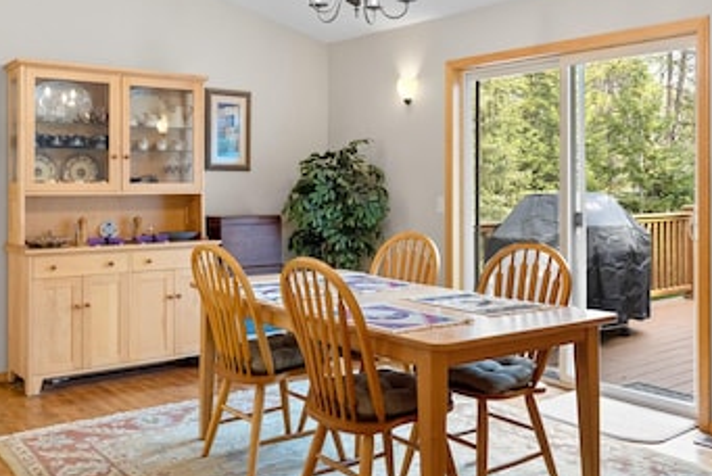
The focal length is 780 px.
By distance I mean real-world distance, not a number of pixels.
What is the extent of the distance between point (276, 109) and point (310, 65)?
47cm

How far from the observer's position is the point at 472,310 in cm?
299

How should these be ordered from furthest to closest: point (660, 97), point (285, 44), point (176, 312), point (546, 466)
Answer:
point (285, 44) → point (176, 312) → point (660, 97) → point (546, 466)

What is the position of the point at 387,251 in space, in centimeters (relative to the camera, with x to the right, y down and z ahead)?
(17, 7, 414)

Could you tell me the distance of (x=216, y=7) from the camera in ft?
18.3

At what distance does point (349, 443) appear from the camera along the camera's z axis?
369 centimetres

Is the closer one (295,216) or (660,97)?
(660,97)

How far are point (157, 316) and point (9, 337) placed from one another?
88cm

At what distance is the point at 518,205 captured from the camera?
4.91 m

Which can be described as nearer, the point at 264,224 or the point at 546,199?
the point at 546,199

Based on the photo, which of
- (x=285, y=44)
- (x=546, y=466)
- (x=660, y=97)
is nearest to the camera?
(x=546, y=466)

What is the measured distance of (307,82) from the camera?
20.1 feet

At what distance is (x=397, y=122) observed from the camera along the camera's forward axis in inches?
220

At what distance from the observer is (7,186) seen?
4.85m

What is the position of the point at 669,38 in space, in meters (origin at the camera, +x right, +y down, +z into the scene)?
(1.60, -1.02, 3.91)

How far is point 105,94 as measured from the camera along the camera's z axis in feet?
15.9

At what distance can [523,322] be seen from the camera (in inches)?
108

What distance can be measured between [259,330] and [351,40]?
3456 mm

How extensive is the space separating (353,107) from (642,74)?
2405 mm

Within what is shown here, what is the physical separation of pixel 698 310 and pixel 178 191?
3.21 meters

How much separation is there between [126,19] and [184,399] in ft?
8.28

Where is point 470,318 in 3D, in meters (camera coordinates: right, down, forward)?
(0.41, 0.28, 2.83)

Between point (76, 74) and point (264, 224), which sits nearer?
point (76, 74)
